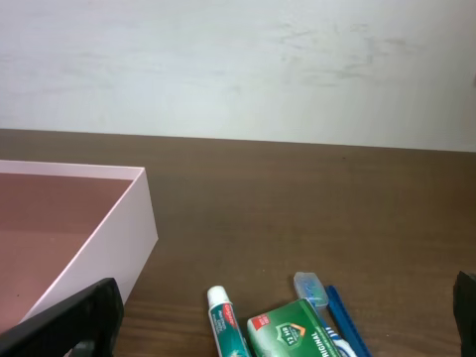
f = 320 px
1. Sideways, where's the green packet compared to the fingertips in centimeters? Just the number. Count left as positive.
-0.7
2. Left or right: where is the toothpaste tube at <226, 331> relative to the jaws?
left
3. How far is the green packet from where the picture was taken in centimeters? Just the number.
24.0
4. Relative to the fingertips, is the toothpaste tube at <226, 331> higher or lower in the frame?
lower
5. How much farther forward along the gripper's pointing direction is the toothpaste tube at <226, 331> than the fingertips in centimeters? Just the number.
10.4
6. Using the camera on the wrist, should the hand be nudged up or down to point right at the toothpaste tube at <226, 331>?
down
